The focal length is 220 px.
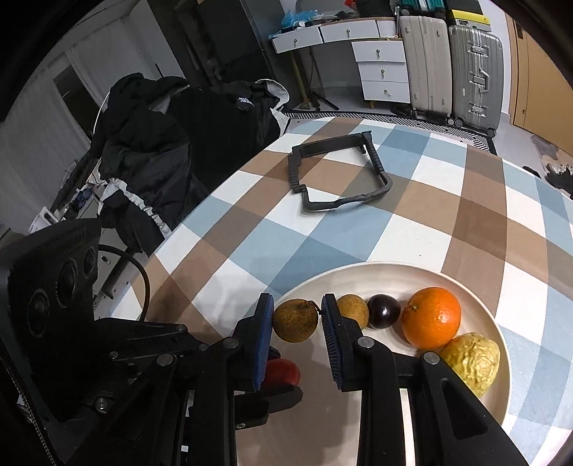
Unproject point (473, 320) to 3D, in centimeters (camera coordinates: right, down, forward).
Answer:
(12.4, 5.1, 11.1)

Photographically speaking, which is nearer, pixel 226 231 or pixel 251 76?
pixel 226 231

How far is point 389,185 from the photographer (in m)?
0.204

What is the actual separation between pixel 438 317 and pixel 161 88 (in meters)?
0.834

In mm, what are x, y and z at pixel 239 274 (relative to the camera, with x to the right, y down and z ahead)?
(-59, 27, 220)

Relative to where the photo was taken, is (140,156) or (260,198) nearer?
(260,198)

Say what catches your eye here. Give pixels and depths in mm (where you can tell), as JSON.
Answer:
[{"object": "dark plum", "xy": [384, 311], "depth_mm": 135}, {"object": "small brown fruit", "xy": [356, 310], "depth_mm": 137}, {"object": "wrinkled yellow-green fruit", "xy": [471, 362]}, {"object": "tomato", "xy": [283, 371], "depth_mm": 117}, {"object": "round brown fruit", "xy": [295, 321], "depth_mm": 112}]

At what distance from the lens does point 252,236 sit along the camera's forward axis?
0.247 m

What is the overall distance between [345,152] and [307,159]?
5.8 centimetres

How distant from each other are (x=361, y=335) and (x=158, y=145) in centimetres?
63.3

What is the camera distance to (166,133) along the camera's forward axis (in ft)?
1.495

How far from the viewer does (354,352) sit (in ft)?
0.252

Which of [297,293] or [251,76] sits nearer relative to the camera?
[297,293]

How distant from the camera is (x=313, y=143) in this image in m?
0.287

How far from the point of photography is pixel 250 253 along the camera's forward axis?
9.11 inches

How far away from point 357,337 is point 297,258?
5.12 inches

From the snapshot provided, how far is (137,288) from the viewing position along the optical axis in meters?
0.256

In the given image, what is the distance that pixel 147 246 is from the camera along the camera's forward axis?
0.572 m
